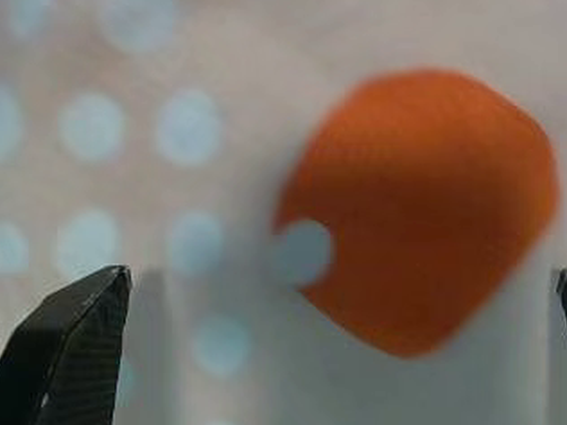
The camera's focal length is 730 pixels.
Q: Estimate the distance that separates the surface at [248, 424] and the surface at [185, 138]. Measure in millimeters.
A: 55mm
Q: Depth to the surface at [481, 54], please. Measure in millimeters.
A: 119mm
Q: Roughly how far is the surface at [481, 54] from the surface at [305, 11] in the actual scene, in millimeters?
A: 31mm
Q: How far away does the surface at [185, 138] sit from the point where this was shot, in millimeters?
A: 134mm
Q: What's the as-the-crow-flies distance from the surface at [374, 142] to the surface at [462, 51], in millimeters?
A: 21mm
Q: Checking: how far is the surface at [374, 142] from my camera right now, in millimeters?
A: 122mm
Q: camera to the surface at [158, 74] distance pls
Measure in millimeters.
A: 134mm
